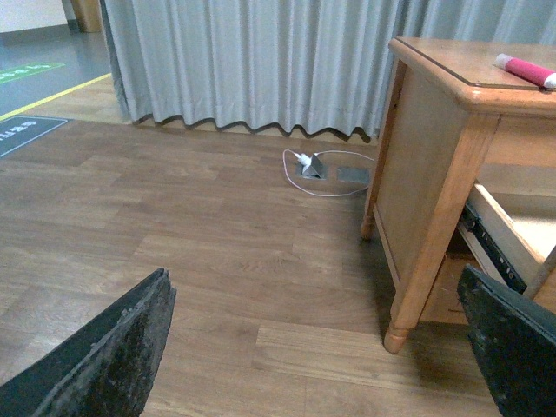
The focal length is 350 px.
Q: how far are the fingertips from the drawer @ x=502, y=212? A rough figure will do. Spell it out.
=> Thirty-nine centimetres.
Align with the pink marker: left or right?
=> Right.
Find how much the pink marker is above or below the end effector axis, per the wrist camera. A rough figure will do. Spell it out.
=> One centimetre up.
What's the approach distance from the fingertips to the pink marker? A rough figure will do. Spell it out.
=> Thirty-two centimetres.
